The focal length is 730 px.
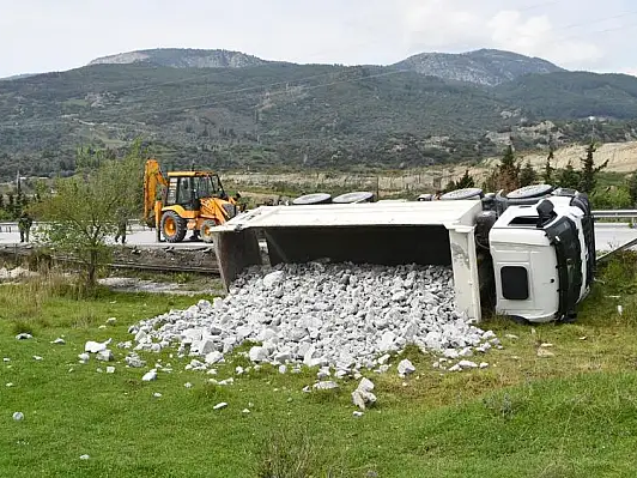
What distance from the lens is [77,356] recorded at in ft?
33.2

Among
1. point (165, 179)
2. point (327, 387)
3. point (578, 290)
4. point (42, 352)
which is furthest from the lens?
point (165, 179)

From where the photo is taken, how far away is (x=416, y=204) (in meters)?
13.9

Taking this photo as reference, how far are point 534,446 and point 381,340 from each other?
4559mm

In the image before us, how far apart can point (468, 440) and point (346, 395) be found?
211cm

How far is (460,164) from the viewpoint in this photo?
7137 cm

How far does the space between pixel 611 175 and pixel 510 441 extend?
5013 cm

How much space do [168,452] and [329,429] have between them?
1.61 metres

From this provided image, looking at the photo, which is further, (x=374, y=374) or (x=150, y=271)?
(x=150, y=271)

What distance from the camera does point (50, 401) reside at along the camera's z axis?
803cm

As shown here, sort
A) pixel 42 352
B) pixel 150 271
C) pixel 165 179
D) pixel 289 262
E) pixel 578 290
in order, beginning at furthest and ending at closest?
pixel 165 179, pixel 150 271, pixel 289 262, pixel 578 290, pixel 42 352

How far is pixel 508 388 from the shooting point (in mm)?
7598

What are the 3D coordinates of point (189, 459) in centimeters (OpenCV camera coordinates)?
(-113, 194, 640)

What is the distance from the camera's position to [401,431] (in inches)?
273

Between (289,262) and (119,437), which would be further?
(289,262)

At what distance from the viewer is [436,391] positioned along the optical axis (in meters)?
8.49

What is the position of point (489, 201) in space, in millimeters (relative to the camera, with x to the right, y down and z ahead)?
(3333, -725, 14348)

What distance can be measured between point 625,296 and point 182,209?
15188 millimetres

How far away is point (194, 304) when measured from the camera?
14.9m

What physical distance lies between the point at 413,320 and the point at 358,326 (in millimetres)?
845

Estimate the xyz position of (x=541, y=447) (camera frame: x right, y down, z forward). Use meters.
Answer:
(1.86, 1.74, 6.12)

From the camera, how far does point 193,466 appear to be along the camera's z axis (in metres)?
6.21
